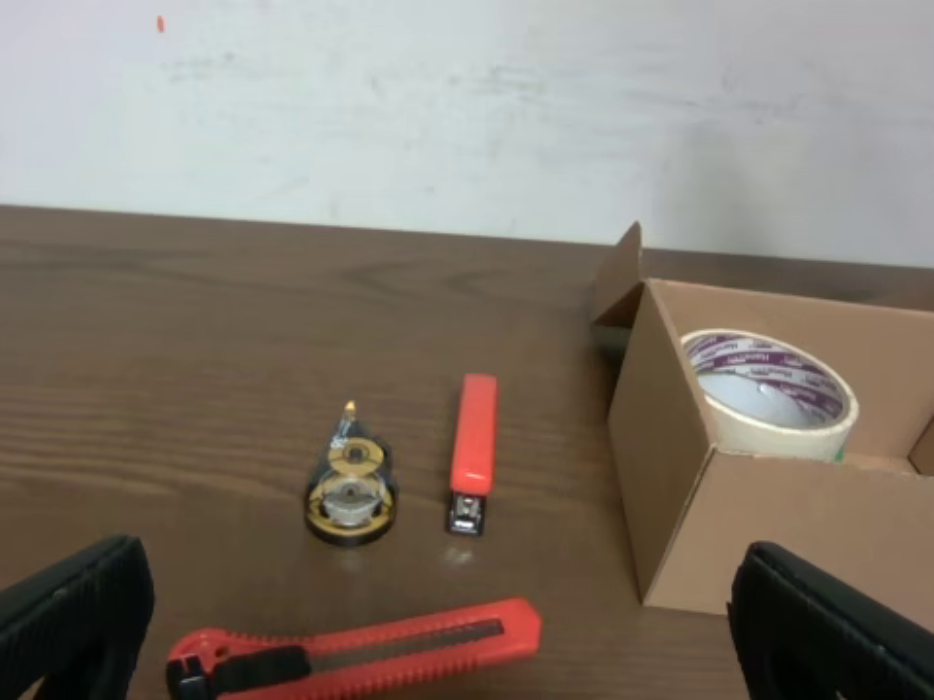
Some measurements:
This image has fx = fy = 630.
With respect to the gripper tips, the lateral displacement of the box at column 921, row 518 is 18.2 centimeters right.
Ignoring sideways offset, the box is ahead of the fingertips along the approach axis by 11.4 centimeters.
